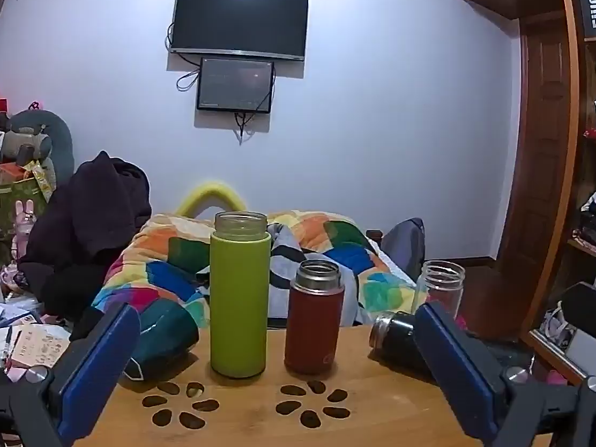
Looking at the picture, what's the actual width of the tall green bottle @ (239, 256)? 5.9cm.
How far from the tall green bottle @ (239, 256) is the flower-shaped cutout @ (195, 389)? 15.4cm.
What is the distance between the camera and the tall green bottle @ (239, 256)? 30.6cm.
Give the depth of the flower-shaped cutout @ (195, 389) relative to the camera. 30.3cm.
